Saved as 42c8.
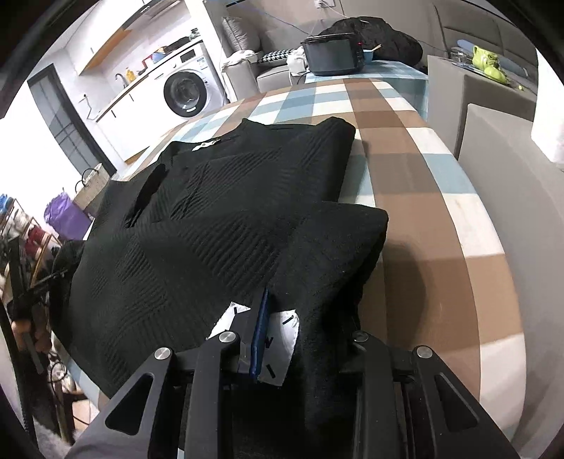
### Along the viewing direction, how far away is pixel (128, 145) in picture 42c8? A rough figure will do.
~240 cm

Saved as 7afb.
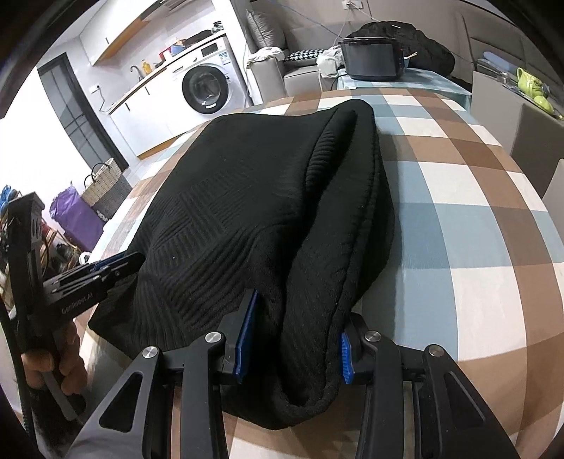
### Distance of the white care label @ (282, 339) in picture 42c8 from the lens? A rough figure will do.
~10 cm

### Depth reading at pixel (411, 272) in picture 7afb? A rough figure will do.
~12 cm

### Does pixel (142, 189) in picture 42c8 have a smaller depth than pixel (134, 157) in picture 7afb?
yes

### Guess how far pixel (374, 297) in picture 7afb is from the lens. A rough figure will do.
~12 cm

